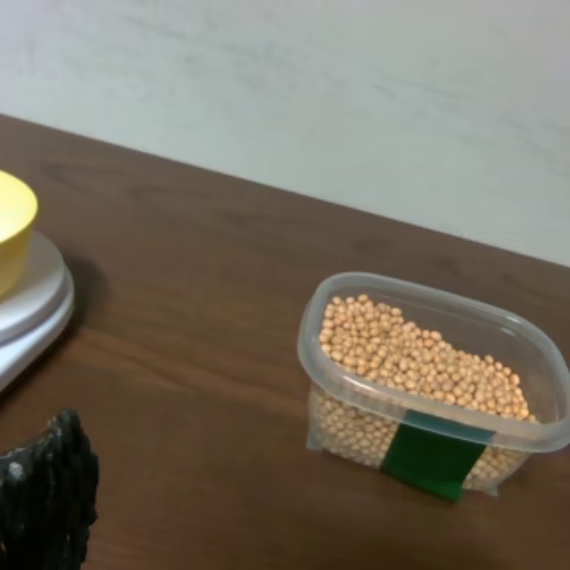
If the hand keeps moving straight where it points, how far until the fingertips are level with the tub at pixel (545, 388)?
18.0cm
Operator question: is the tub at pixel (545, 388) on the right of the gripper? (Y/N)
Y
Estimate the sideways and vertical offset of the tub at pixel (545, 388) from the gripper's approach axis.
right 12.1cm, down 11.3cm
